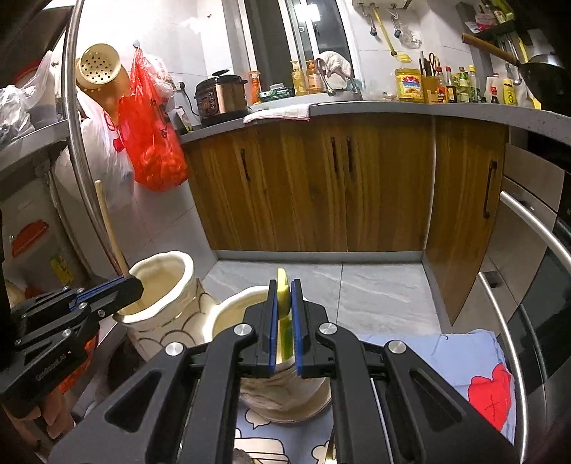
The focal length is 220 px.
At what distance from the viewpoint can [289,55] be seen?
1.182 meters

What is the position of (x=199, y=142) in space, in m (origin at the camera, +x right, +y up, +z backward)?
(-0.408, 0.449, -0.955)

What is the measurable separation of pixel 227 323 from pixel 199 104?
1.131 meters

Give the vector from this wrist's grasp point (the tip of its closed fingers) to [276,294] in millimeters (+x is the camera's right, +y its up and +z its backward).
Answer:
(-4, 7, 26)

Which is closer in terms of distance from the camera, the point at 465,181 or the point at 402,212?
the point at 465,181

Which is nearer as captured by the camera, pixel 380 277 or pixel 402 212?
pixel 402 212

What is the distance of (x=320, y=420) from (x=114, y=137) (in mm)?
843

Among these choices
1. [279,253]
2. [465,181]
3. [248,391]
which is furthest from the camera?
[279,253]

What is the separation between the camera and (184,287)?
0.133 meters

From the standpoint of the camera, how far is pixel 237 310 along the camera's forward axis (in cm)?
16.7

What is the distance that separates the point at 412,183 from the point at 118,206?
1153 millimetres

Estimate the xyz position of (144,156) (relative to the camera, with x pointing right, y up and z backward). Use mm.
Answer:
(-533, 297, -686)

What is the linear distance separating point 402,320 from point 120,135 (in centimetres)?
128.4

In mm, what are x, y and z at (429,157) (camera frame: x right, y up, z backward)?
(612, 318, -725)

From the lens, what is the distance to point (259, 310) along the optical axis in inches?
3.69

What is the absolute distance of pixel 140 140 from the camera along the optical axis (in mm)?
643

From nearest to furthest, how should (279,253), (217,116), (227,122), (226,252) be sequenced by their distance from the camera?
(227,122) < (217,116) < (279,253) < (226,252)

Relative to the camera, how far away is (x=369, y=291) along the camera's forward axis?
0.949 m

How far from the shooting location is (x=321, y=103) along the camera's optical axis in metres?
0.748

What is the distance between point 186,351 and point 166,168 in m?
0.890

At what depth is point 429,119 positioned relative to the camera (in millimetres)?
647

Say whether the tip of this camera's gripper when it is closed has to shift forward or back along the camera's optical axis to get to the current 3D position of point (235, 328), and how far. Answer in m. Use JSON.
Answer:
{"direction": "back", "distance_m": 0.051}

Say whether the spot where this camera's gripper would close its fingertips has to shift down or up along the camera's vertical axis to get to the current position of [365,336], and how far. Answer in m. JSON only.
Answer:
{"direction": "down", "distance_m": 0.090}

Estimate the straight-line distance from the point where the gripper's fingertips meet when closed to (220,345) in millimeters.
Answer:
65

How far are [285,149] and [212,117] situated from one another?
0.448m

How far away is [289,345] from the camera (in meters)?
0.115

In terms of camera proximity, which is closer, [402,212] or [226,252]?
[402,212]
